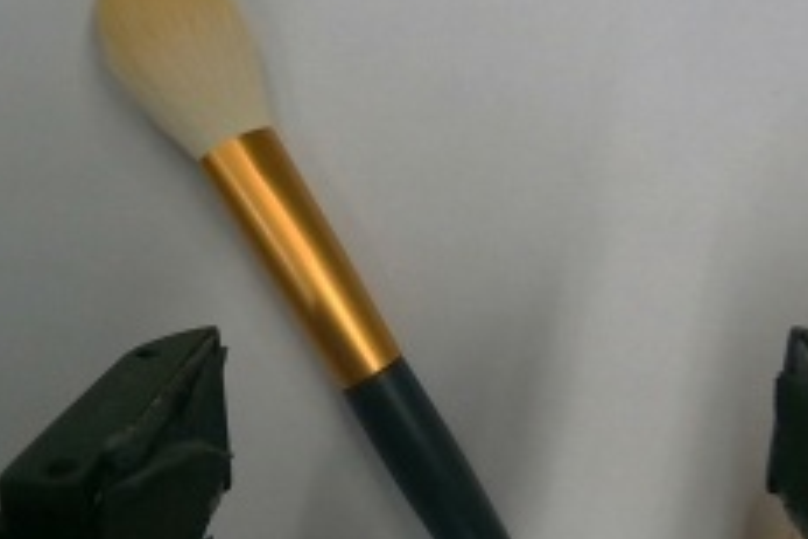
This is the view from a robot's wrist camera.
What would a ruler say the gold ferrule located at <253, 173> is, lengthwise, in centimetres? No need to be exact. 5 cm
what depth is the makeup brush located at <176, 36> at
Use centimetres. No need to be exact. 12 cm
